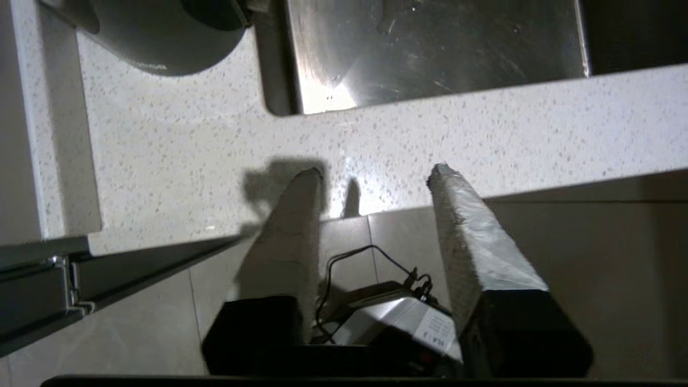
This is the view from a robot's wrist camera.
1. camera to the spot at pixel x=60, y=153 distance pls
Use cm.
Roughly 27 centimetres from the viewpoint.
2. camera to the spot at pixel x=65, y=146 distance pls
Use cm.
Roughly 28 centimetres from the viewpoint.
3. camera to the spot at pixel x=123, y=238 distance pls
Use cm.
Roughly 31 centimetres from the viewpoint.
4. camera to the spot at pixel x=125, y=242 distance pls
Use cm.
Roughly 31 centimetres from the viewpoint.
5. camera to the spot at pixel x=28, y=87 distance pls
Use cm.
Roughly 26 centimetres from the viewpoint.
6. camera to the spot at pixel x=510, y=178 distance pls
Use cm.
Roughly 32 centimetres from the viewpoint.
